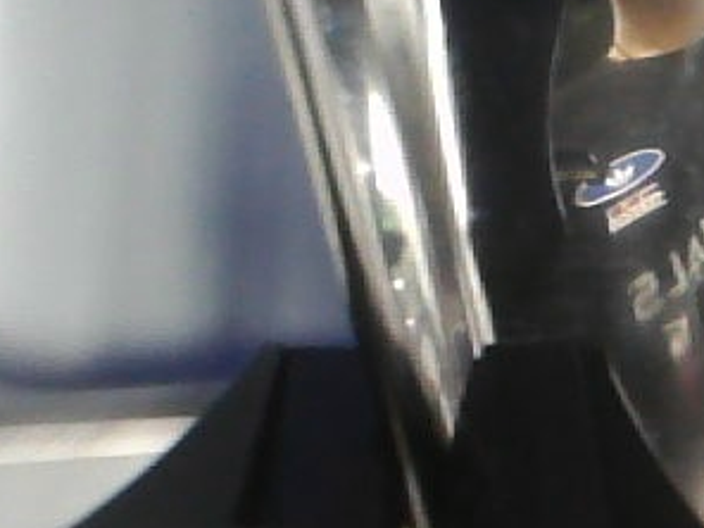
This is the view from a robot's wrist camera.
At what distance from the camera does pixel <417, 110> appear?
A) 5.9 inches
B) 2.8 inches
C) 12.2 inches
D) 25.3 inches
A)
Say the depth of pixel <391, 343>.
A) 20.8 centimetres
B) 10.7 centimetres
B)
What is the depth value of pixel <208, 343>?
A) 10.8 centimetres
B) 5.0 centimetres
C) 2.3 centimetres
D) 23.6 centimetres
D)
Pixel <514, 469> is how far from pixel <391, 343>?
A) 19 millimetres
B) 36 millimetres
A)
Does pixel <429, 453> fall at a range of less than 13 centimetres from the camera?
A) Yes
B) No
A)
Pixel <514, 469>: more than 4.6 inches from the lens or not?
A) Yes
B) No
B)
